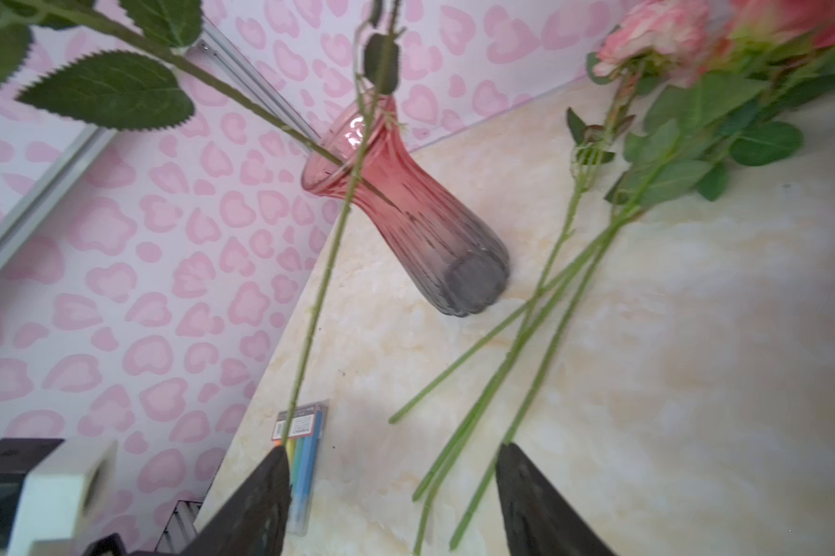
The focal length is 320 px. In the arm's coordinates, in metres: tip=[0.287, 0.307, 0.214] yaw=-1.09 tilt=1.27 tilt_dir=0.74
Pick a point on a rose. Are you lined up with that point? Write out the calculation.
Rose: pixel (662, 26)
Spot straight below the gripper: (584, 522)
Gap right in the image: about 0.203 m
Gap up in the image: about 0.309 m
Image right, in the arm's axes = (cos(yaw), sin(yaw)) = (cos(-1.09), sin(-1.09)) = (0.462, -0.887)
Image up, in the arm's axes = (-sin(yaw), cos(yaw)) = (0.887, 0.462)
Move = gap right * image right + gap up * image up = 0.203 * (0.462, -0.887) + 0.309 * (0.887, 0.462) = (0.368, -0.037) m
Goal = tip + move = (0.287, 0.307) + (0.368, -0.037) = (0.655, 0.270) m
Length of the move = sqrt(0.368^2 + (-0.037)^2) = 0.370 m
Lined up (within 0.02 m)? 0.370 >= 0.02, so no
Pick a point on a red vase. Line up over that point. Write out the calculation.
Red vase: pixel (449, 251)
Spot straight below the gripper: (584, 522)
Gap right in the image: about -0.023 m
Gap up in the image: about 0.191 m
Image right, in the arm's axes = (cos(yaw), sin(yaw)) = (cos(-1.09), sin(-1.09)) = (0.462, -0.887)
Image up, in the arm's axes = (-sin(yaw), cos(yaw)) = (0.887, 0.462)
Move = gap right * image right + gap up * image up = -0.023 * (0.462, -0.887) + 0.191 * (0.887, 0.462) = (0.159, 0.109) m
Goal = tip + move = (0.287, 0.307) + (0.159, 0.109) = (0.446, 0.416) m
Length of the move = sqrt(0.159^2 + 0.109^2) = 0.193 m
Lined up before the move (within 0.02 m)? 0.193 >= 0.02, so no
